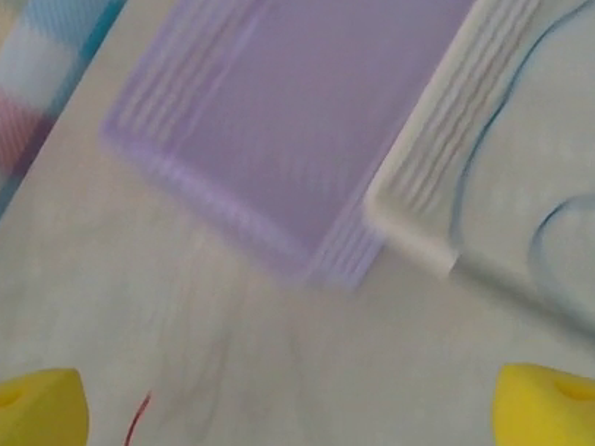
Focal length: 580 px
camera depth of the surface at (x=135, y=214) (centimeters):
54.3
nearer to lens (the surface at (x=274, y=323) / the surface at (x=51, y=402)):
surface at (x=51, y=402)
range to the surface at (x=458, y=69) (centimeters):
33.6
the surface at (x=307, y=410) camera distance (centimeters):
40.2
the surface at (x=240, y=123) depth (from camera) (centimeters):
50.5
